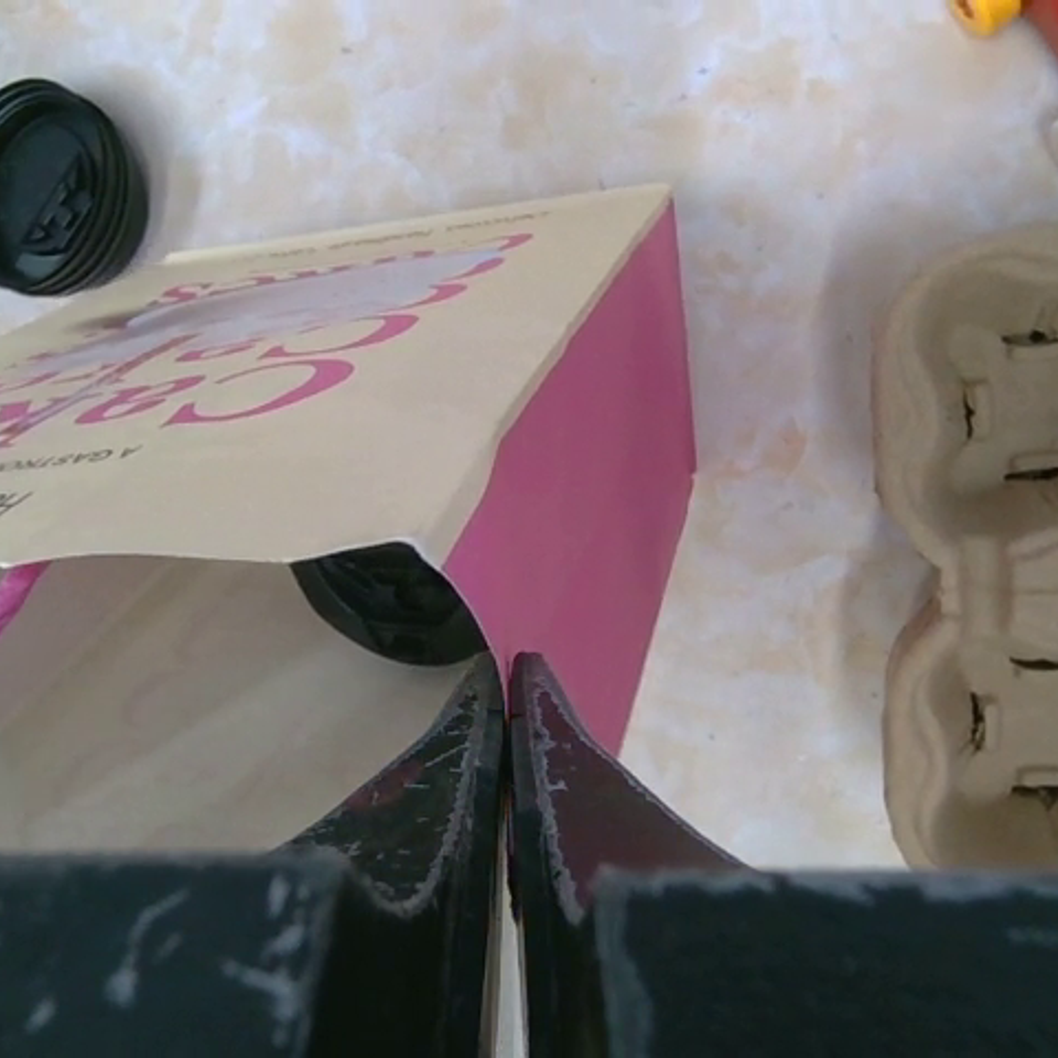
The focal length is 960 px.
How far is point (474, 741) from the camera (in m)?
0.10
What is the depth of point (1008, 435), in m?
0.32
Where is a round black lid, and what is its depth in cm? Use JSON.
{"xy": [45, 181], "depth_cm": 43.3}
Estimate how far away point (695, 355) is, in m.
0.38
